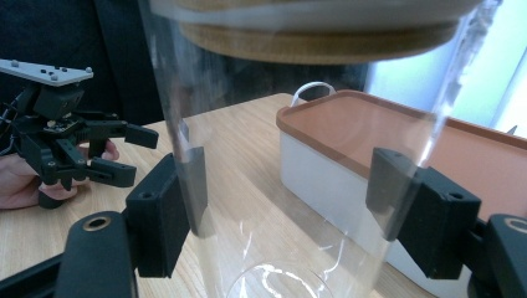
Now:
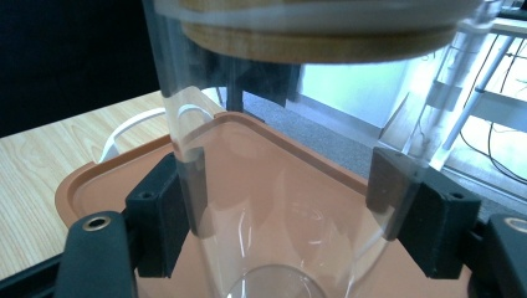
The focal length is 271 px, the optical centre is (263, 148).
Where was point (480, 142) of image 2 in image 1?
out of view
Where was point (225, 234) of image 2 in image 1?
moved
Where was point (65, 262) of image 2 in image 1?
on the gripper
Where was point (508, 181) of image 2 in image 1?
out of view
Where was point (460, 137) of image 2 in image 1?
out of view
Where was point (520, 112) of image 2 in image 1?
out of view
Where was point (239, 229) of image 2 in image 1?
moved
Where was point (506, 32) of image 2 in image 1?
out of view
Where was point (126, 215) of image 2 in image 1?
on the gripper
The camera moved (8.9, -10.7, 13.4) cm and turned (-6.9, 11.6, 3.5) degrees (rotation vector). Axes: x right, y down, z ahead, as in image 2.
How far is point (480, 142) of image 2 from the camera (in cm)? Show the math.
In image 1: out of view, so can't triangulate
Depth ≈ 173.3 cm
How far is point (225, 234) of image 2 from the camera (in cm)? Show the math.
In image 1: it moved, so can't triangulate
Depth ≈ 7.0 cm
